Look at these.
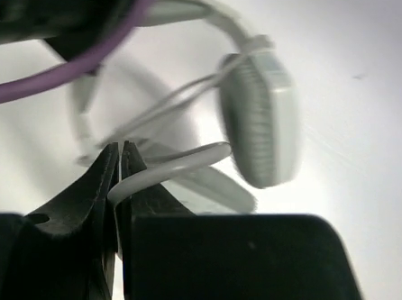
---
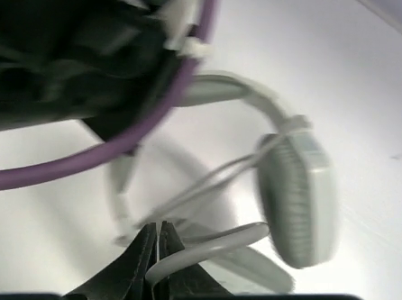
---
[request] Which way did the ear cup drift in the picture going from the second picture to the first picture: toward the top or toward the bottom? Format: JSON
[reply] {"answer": "toward the top"}
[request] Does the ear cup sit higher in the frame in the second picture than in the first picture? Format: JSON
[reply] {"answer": "no"}
